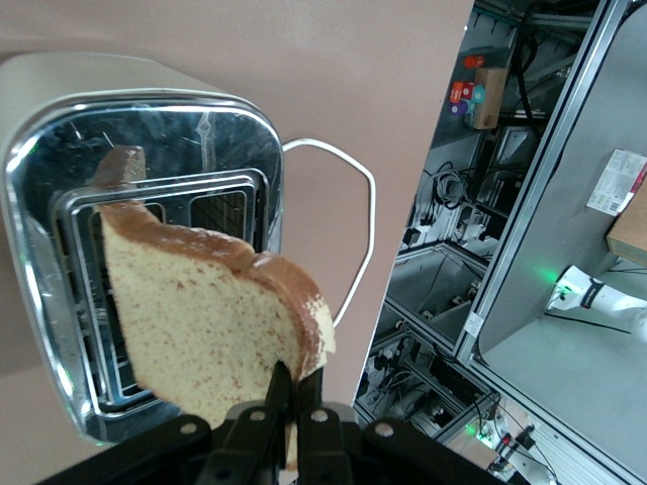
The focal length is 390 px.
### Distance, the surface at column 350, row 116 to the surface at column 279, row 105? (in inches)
4.5

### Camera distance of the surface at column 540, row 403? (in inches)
52.0

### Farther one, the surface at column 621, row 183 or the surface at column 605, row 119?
surface at column 621, row 183

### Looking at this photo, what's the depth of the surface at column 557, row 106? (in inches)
42.2

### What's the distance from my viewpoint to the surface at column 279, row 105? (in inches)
17.6

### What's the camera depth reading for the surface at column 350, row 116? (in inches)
20.6

